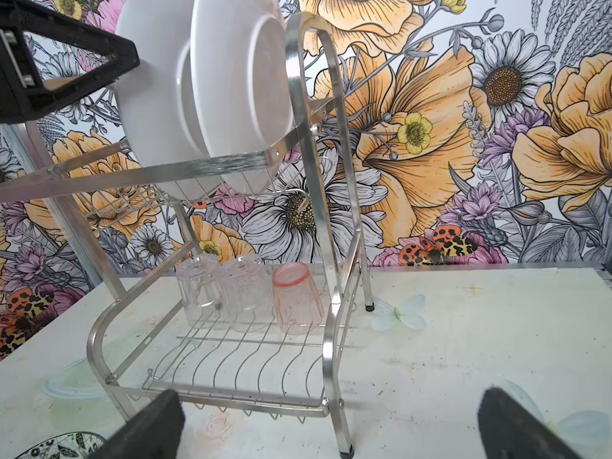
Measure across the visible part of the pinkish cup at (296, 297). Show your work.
Real size ≈ 6.5 cm
Opposite edges: (274, 305), (318, 291)
Size in the image = sqrt((318 - 274)^2 + (305 - 291)^2) = 46 px
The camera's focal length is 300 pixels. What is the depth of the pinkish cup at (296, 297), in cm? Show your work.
Depth = focal length * real size / size in the image = 300 * 6.5 / 46 = 42.4 cm
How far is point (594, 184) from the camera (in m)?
0.52
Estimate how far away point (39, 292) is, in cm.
72.8
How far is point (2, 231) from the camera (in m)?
0.67
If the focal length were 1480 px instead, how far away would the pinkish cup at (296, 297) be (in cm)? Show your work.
Depth = focal length * real size / size in the image = 1480 * 6.5 / 46 = 209.1 cm
